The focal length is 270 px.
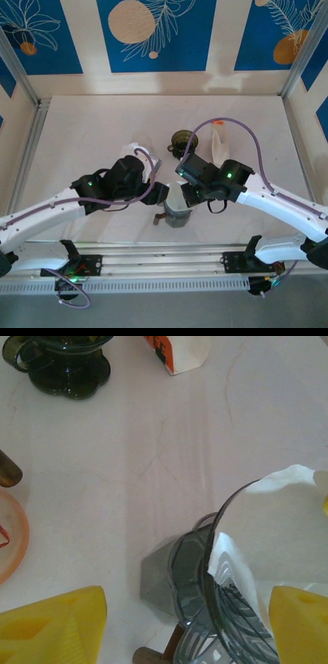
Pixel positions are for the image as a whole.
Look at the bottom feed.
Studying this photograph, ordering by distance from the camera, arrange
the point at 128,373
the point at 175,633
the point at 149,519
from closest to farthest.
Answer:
the point at 175,633 < the point at 149,519 < the point at 128,373

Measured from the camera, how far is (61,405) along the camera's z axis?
31.3 cm

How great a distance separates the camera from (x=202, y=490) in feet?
1.08

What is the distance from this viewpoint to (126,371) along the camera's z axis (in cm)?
35.1

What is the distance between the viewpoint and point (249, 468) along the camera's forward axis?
35.8cm

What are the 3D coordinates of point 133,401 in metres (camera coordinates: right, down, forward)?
(-0.038, -0.124, 0.340)

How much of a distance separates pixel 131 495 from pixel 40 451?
0.344 feet

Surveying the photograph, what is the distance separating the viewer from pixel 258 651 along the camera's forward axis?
0.394 feet

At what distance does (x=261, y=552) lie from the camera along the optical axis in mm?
134

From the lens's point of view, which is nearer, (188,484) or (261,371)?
(188,484)

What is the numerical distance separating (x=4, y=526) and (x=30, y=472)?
5.9 centimetres

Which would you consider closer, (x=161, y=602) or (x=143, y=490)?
(x=161, y=602)

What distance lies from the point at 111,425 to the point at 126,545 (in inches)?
5.63

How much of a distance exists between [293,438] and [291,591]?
1.231 feet

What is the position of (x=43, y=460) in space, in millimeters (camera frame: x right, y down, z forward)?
(-125, -41, 289)

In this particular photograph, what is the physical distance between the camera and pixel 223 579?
11.5 cm

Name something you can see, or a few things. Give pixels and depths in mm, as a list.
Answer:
- dark green cup (61, 364): 294 mm
- dripper (184, 583): 188 mm
- white packet (184, 352): 347 mm

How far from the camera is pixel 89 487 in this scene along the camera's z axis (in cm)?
29.4
